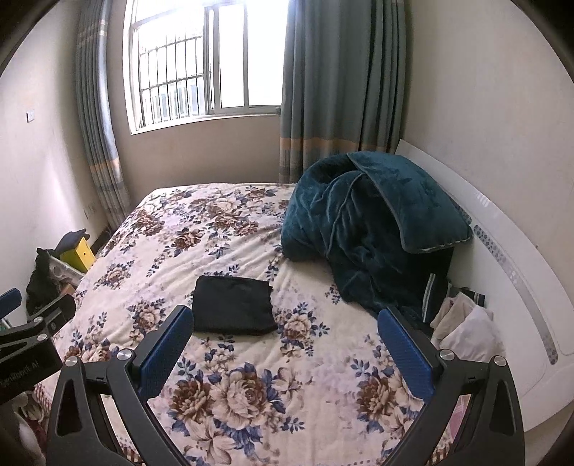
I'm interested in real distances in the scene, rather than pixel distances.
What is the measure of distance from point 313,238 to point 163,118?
1728 millimetres

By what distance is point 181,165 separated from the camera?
1.58m

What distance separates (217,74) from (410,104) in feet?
4.63

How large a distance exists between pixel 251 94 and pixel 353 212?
1.22m

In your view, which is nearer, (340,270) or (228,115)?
(340,270)

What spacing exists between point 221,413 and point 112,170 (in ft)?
6.39

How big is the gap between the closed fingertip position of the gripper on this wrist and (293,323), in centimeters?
63.2

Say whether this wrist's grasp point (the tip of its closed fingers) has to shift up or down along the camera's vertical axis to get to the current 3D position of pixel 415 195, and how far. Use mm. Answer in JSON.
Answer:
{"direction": "up", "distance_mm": 215}

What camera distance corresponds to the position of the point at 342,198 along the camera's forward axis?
0.91 metres

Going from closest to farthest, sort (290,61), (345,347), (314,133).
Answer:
(345,347)
(290,61)
(314,133)

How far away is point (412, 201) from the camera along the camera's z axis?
0.72 m

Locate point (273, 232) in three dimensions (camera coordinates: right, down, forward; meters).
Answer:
(-0.057, -0.051, 1.077)

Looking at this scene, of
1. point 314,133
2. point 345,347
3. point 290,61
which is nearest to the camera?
point 345,347

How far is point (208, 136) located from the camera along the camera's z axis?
145.2 cm

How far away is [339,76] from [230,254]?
128.1 centimetres

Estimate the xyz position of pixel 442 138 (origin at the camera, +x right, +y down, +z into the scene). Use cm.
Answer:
(84.1, -55.9, 86.0)

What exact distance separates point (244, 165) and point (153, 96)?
112.0 cm

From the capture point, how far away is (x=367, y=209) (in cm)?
85.5

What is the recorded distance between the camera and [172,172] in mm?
1610

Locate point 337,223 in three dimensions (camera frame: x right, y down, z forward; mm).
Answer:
(210, -74, 861)

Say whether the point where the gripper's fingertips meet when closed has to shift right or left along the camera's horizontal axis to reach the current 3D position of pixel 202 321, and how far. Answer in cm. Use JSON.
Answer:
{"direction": "left", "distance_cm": 28.2}

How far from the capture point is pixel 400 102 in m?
1.16

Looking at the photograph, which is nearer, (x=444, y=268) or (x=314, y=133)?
(x=444, y=268)

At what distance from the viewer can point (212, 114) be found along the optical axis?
1.47 m

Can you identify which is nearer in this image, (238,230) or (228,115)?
(238,230)

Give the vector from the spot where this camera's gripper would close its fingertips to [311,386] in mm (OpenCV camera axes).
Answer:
(76, 380, 409)

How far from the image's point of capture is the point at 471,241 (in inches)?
26.65
